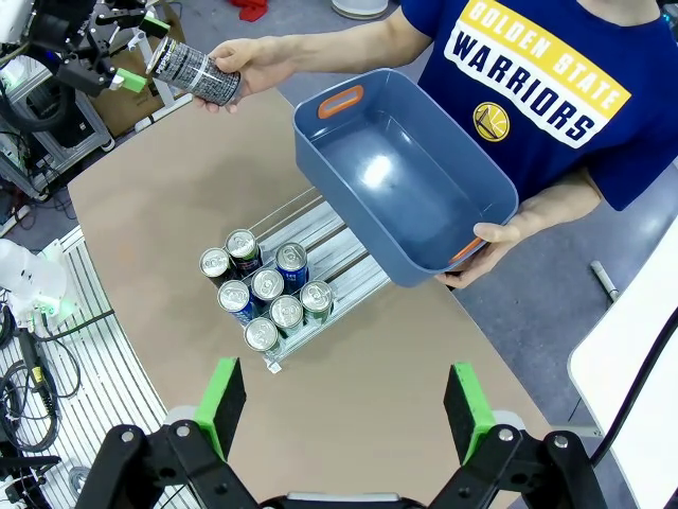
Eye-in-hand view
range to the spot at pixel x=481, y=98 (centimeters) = 51.8
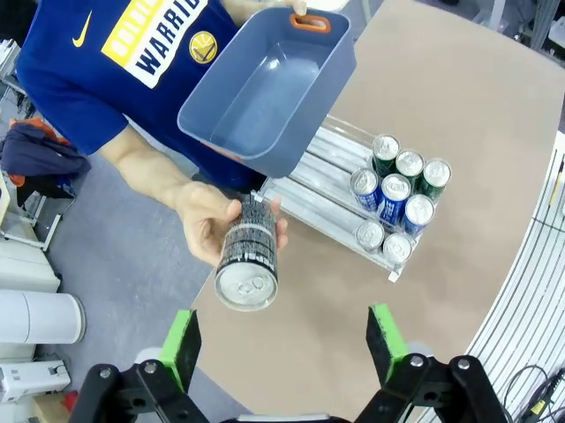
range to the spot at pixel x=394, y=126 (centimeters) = 70.1
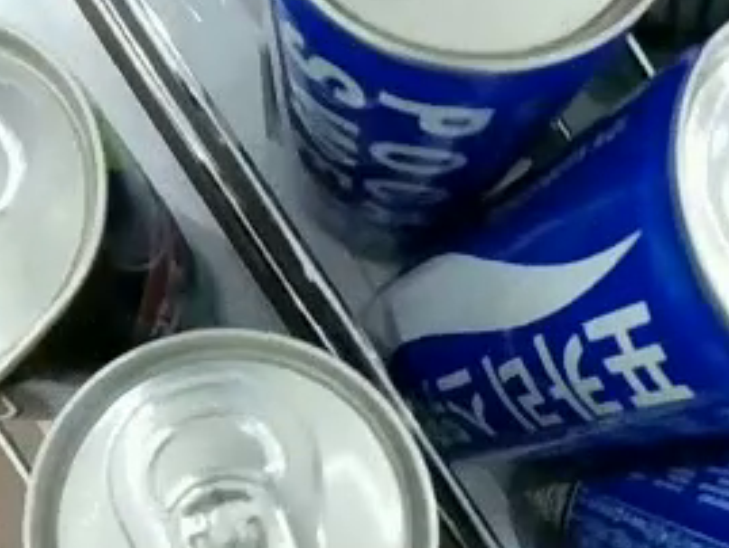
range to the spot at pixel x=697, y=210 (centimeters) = 10.6
